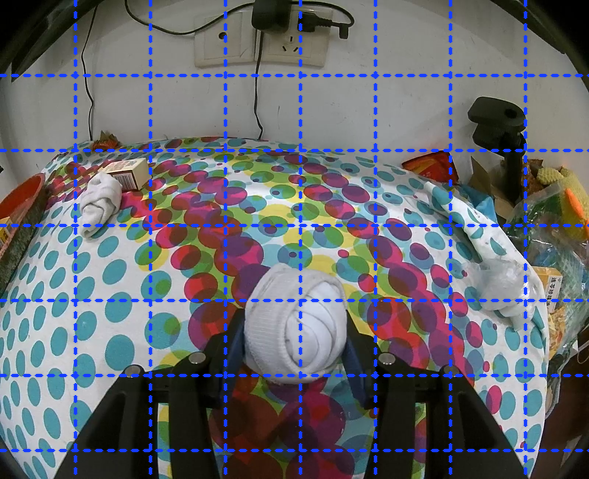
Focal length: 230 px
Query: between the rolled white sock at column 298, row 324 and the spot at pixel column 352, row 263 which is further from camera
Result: The spot at pixel column 352, row 263
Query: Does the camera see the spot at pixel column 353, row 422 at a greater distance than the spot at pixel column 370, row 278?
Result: No
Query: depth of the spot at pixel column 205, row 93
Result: Approximately 238 millimeters
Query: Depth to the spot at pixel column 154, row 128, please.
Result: Approximately 282 millimeters
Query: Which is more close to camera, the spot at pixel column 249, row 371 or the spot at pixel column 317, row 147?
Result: The spot at pixel column 249, row 371
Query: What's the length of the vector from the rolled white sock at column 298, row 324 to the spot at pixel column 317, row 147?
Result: Approximately 263 millimeters
